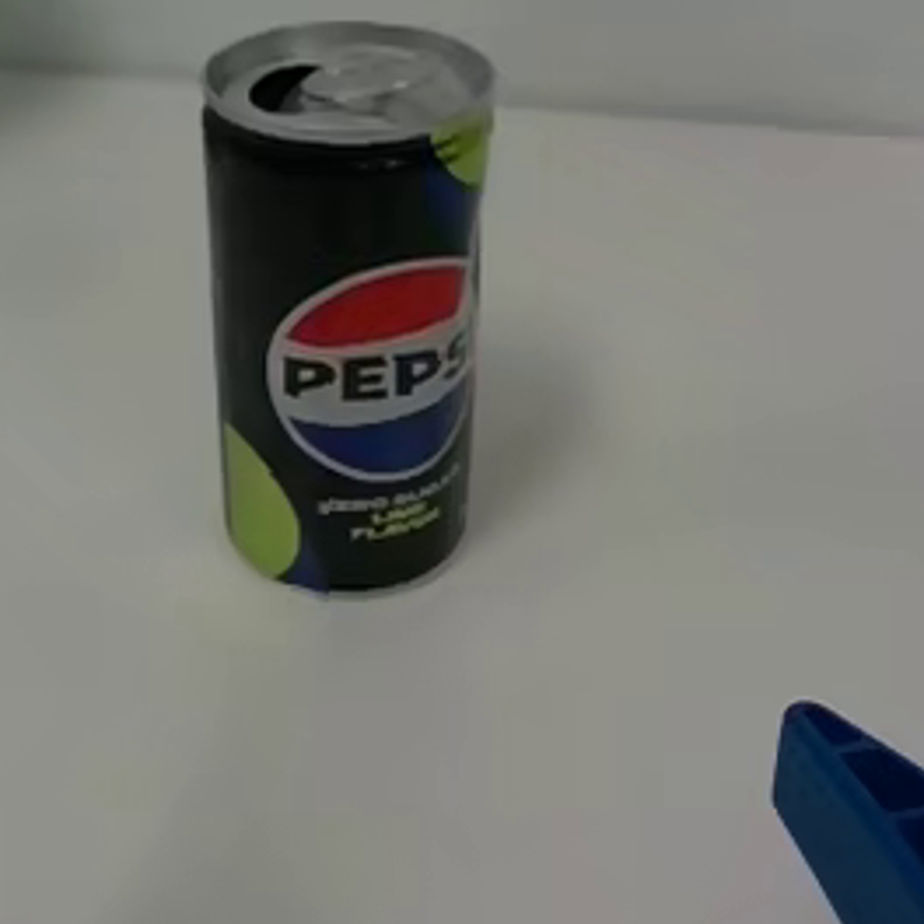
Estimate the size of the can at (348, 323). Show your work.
Actual size ≈ 11.1 cm
Opposite edges: (348, 26), (348, 589)
Size in pixels = 589 - 26 = 563 px
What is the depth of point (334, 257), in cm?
23.7
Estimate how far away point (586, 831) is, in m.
0.232
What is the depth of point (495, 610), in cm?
27.7
